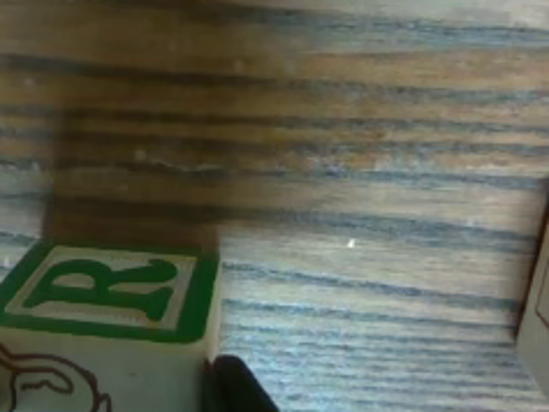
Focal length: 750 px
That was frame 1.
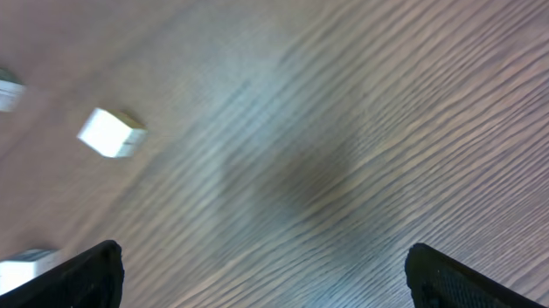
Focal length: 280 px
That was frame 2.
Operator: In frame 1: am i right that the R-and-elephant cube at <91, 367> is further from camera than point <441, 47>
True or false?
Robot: False.
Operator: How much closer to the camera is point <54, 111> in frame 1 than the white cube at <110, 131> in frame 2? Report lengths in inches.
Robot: 4.7in.
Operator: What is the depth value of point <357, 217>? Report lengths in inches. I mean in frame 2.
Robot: 10.1in.
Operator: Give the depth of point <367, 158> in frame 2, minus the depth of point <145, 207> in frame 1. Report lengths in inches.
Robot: 5.4in.
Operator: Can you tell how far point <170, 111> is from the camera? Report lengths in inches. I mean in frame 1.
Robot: 4.5in.
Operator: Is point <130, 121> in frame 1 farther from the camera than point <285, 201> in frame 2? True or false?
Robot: False.
